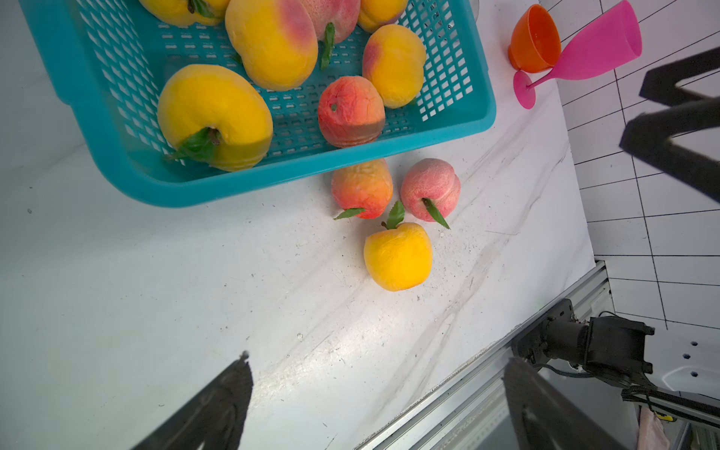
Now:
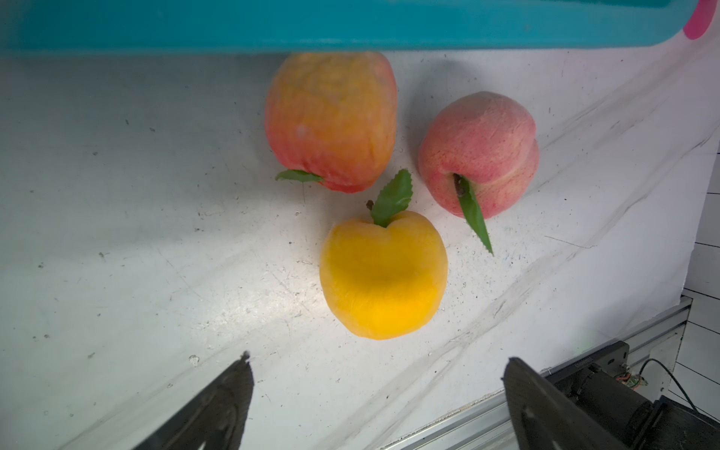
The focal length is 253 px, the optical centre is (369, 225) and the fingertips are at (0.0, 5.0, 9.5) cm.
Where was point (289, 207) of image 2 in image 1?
[340, 235]
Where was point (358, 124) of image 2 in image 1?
[380, 181]
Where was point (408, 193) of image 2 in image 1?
[403, 211]
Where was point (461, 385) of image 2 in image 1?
[462, 343]
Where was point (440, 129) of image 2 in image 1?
[410, 179]
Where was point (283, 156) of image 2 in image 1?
[347, 202]
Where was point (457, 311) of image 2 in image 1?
[445, 287]
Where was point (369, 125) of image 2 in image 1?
[384, 181]
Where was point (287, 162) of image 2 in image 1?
[349, 205]
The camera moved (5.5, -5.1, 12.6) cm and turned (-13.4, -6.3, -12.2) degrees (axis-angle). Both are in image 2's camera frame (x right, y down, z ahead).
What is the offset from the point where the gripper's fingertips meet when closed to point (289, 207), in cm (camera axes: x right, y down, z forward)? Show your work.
Match in image 1: (340, 235)
Lens distortion: small
Without the rotation = (340, 235) rotated by (13.4, 6.3, 12.2) degrees = (372, 172)
Parallax in x = 372 - 289 = 83 px
Pixels from centre = 372 - 369 = 3 px
Depth = (focal length * move right - pixels from centre * move ahead) / parallax = (253 * 5.5 - 3 * 12.6) / 83 = (1391.5 - 37.8) / 83 = 1353.7 / 83 = 16.3 cm
Right of the camera = (x - centre x) * depth / focal length = (289 - 369) * 16.3 / 253 = -5.2 cm
Down from the camera = (y - centre y) * depth / focal length = (207 - 225) * 16.3 / 253 = -1.2 cm
Offset = (right, down, depth) - fingertips = (-5.2, -1.2, 16.3) - (0.0, 5.0, 9.5) = (-5.2, -6.2, 6.8) cm
Between the fingers? no
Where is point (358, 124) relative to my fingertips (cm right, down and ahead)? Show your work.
Match in image 1: (380, 181)
Lens distortion: small
Without the rotation = (380, 181) rotated by (13.4, 6.3, 12.2) degrees = (426, 122)
Parallax in x = 426 - 358 = 68 px
Pixels from centre = 426 - 369 = 57 px
Depth = (focal length * move right - pixels from centre * move ahead) / parallax = (253 * 5.5 - 57 * 12.6) / 68 = (1391.5 - 718.2) / 68 = 673.3 / 68 = 9.9 cm
Right of the camera: about -0.4 cm
Down from the camera: about -3.7 cm
Offset = (right, down, depth) - fingertips = (-0.4, -3.7, 9.9) - (0.0, 5.0, 9.5) = (-0.4, -8.7, 0.4) cm
Between the fingers? no
